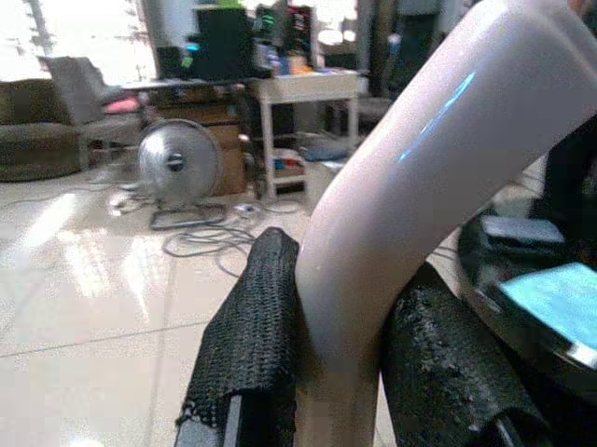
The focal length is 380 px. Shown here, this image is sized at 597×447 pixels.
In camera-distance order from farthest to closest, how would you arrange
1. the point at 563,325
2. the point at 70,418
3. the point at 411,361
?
the point at 70,418 > the point at 563,325 > the point at 411,361

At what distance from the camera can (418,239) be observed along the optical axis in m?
0.066

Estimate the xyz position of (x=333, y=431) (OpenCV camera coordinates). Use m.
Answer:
(0.008, 0.047, 0.084)

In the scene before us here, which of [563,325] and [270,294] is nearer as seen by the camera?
[270,294]

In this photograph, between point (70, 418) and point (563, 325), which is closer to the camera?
point (563, 325)

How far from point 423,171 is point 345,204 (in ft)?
0.047

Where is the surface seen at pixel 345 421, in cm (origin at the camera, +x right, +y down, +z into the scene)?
(1.0, 4.4, 8.3)

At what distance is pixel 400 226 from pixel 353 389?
0.037m

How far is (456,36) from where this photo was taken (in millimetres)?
66

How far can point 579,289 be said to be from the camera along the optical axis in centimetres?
69.1

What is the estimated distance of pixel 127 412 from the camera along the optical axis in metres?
0.949

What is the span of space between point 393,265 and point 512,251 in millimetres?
880

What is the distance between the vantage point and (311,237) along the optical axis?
2.92 inches

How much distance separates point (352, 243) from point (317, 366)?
27mm

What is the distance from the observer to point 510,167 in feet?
0.214

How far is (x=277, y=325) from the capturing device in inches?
2.41

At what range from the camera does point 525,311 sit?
656 mm

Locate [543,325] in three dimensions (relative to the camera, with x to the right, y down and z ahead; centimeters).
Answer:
(40.3, 17.4, 62.0)

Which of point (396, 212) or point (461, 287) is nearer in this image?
point (396, 212)

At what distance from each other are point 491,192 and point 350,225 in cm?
2.6

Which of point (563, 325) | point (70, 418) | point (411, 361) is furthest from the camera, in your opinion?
point (70, 418)

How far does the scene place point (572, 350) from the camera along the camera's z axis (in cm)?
56.4

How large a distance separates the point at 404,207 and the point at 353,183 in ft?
0.034
